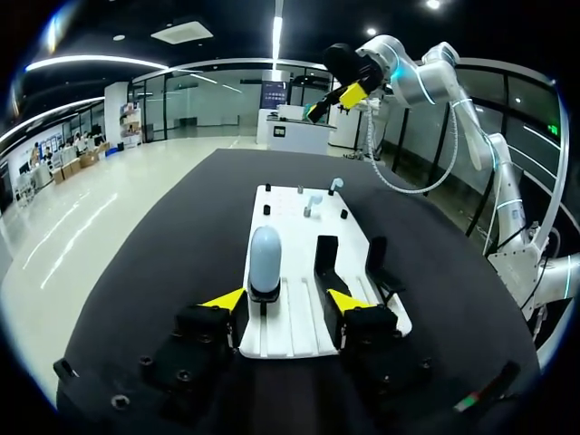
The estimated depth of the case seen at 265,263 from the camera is 13.4 cm.
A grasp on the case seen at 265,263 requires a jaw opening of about 2.3 cm.
